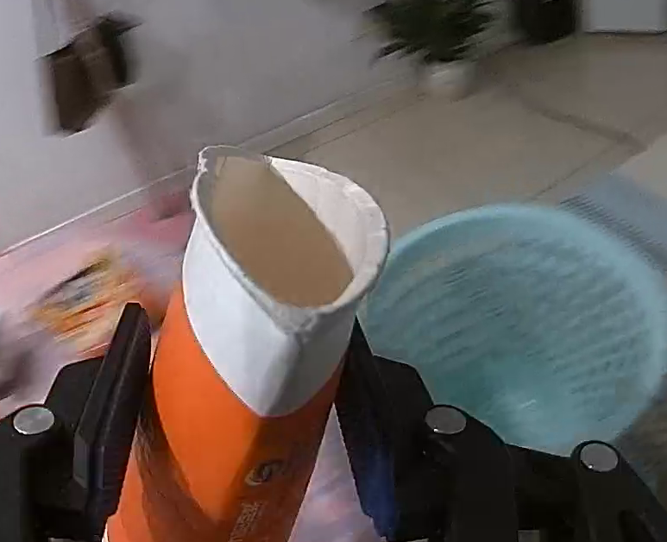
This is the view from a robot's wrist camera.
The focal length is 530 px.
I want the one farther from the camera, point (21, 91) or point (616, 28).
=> point (616, 28)
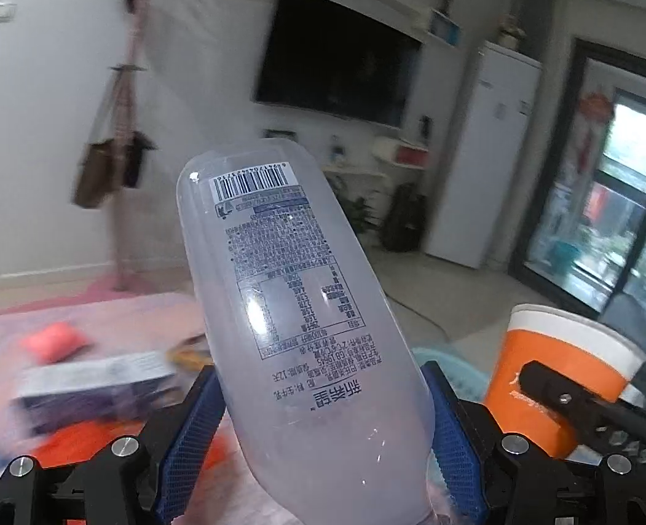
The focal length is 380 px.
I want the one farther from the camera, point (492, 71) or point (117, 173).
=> point (492, 71)
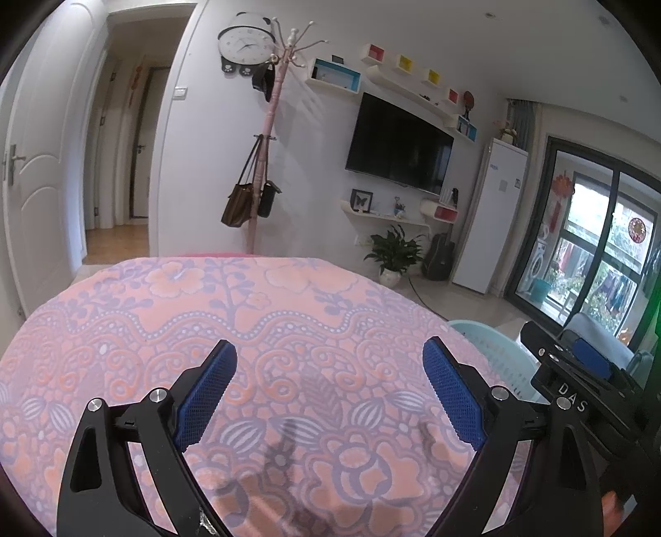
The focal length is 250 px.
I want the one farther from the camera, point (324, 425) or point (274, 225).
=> point (274, 225)
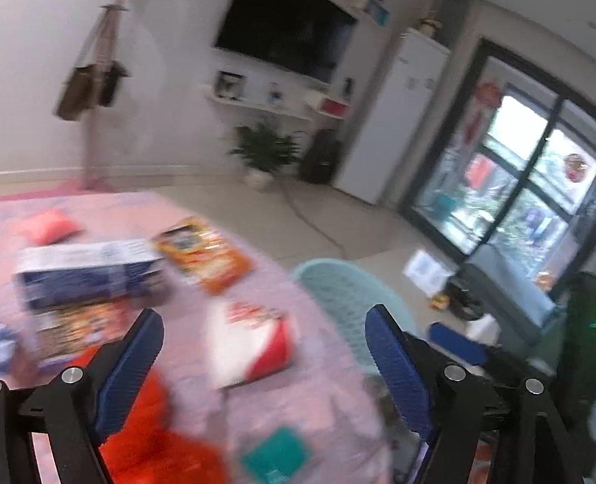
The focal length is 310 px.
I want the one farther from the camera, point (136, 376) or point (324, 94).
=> point (324, 94)
